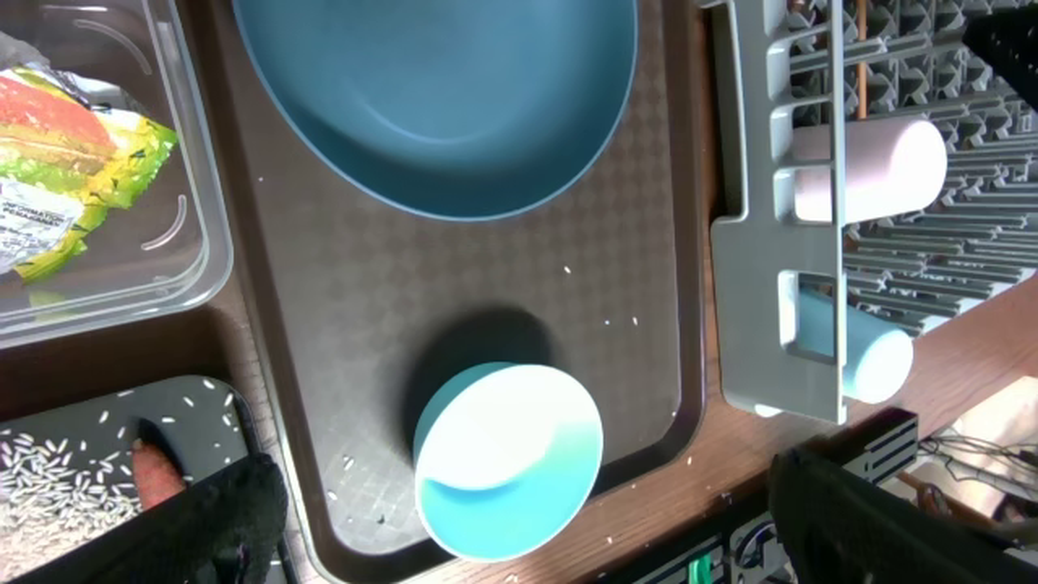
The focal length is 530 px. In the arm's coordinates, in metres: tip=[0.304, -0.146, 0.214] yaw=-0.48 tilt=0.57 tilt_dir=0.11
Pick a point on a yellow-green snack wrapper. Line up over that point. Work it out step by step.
Yellow-green snack wrapper: at (67, 146)
Spot straight below the gripper: (330, 298)
Gap right in the image ≈ -0.096 m
Gap up in the image ≈ 0.070 m
Image right, in the arm's axes = (cos(yaw), sin(yaw)) = (cos(-0.48), sin(-0.48)) = (0.887, -0.462)
Image up, in the arm's axes = (-sin(yaw), cos(yaw)) = (0.462, 0.887)
Move = gap right * image right + gap up * image up = -0.096 * (0.887, -0.462) + 0.070 * (0.462, 0.887) = (-0.053, 0.106) m
Target = tip + move = (0.304, -0.146) + (-0.053, 0.106) = (0.251, -0.040) m
Distance to move = sqrt((-0.053)^2 + 0.106^2) = 0.119 m
Lined up before moving (within 0.02 m)? 0.119 >= 0.02, so no
